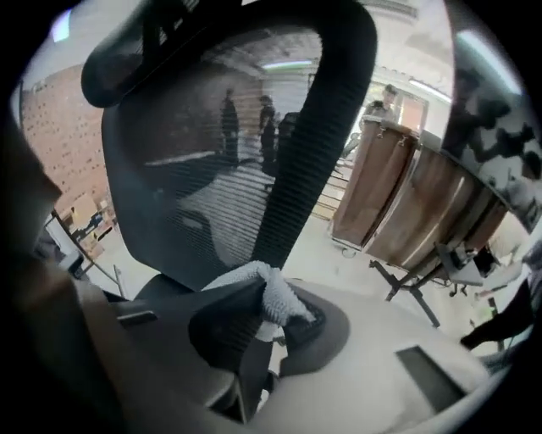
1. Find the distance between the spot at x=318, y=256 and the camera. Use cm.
100.0
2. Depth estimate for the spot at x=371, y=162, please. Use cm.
59.9
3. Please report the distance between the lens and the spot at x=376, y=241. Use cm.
75.0
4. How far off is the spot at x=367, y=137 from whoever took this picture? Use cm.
56.2
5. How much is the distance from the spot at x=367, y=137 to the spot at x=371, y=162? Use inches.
5.7
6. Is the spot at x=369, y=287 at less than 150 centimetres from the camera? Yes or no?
Yes.
